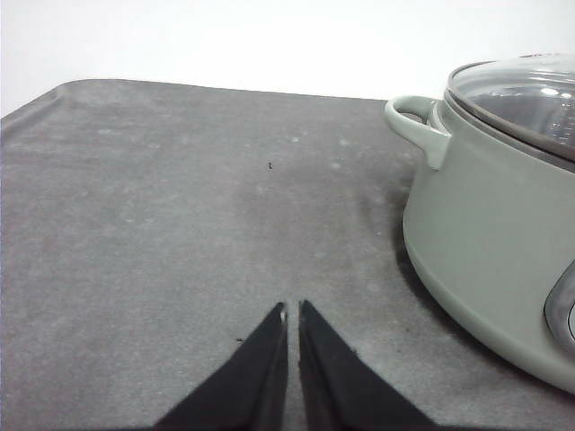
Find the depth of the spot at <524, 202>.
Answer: 8.0 inches.
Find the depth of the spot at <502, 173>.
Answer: 8.3 inches.
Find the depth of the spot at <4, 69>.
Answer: 27.5 inches.
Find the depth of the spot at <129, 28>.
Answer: 26.3 inches.
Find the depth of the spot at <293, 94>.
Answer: 28.4 inches.
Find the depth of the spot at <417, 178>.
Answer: 12.1 inches.
